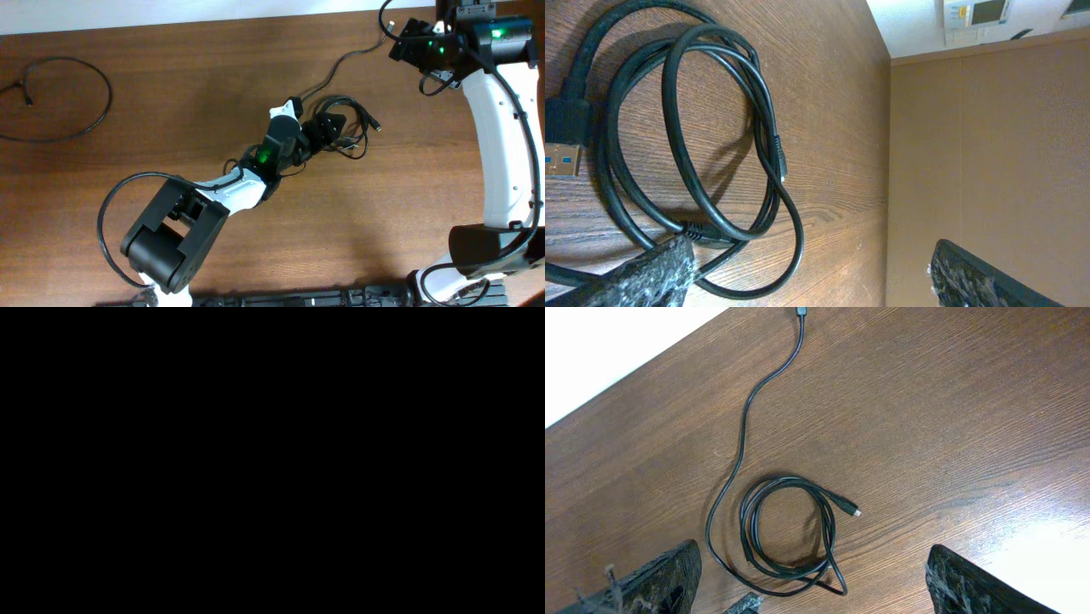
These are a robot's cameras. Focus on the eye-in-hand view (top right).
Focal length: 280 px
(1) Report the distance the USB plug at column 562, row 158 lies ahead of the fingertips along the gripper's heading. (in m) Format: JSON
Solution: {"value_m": 0.028}
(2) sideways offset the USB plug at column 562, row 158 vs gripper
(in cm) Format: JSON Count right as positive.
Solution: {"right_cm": -10.3}
